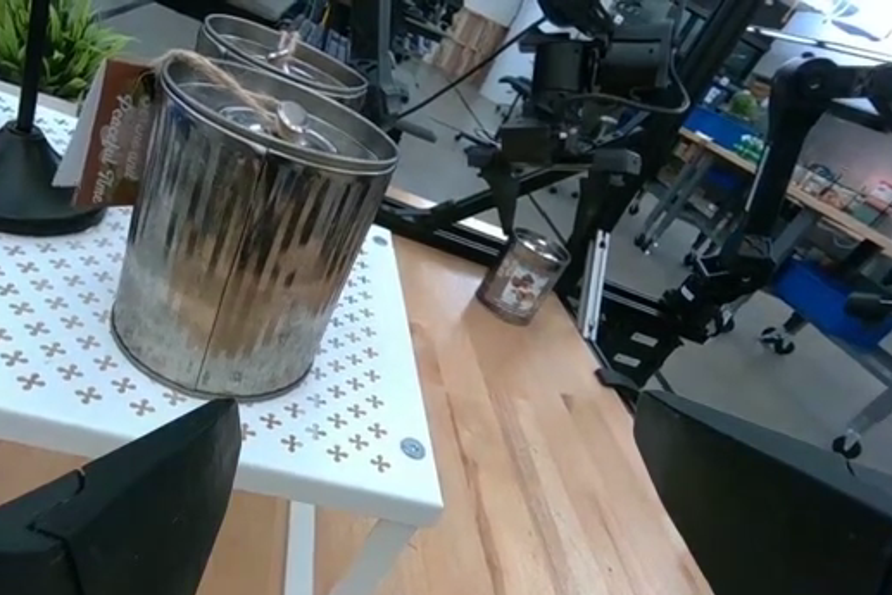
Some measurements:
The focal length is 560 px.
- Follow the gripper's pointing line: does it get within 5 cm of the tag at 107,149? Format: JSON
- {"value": false}
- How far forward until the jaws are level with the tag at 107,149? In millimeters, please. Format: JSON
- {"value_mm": 85}
